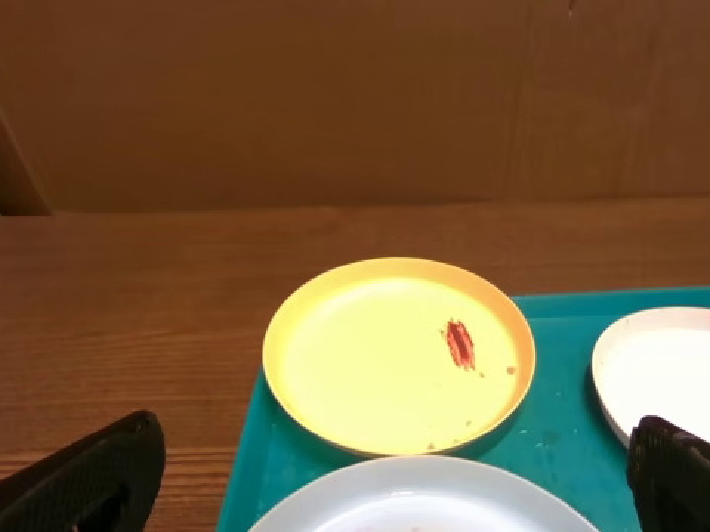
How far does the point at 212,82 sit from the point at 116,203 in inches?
8.81

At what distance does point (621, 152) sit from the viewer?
559 millimetres

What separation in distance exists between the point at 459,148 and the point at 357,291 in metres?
0.274

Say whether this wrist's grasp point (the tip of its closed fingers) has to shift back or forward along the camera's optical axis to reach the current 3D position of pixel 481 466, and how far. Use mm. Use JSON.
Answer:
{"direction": "forward", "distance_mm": 150}

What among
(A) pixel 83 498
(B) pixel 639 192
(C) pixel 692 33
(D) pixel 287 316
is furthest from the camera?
(B) pixel 639 192

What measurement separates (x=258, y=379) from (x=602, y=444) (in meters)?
0.220

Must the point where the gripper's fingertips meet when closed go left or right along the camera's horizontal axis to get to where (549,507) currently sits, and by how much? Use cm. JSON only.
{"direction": "right", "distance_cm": 8.7}

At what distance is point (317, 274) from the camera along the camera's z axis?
47.1cm

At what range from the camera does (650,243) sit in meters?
0.480

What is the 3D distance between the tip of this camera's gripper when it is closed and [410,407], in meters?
0.221

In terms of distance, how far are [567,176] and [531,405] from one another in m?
0.375

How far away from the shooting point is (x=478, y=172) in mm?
586

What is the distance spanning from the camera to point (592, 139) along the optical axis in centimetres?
55.3

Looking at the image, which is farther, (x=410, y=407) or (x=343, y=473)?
(x=410, y=407)

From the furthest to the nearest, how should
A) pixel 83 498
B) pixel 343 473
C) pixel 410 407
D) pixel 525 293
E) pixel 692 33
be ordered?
pixel 692 33 → pixel 525 293 → pixel 410 407 → pixel 343 473 → pixel 83 498

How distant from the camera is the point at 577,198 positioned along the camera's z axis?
0.590 metres

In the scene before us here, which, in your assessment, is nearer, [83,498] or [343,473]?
[83,498]

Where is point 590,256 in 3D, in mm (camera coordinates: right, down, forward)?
(238, -10, 464)

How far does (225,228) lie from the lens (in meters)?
0.570

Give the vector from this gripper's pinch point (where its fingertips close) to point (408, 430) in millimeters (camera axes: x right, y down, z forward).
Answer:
(26, 67, 196)

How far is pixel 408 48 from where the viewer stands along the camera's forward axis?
51.8cm

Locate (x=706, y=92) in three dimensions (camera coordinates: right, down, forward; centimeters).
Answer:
(40.4, -20.0, 51.4)

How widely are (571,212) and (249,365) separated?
1.353 ft

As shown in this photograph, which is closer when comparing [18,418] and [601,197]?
[18,418]

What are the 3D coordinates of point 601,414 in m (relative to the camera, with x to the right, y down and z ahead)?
(0.156, 0.094, 0.291)

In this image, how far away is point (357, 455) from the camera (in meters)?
0.282

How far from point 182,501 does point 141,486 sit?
20.9 cm
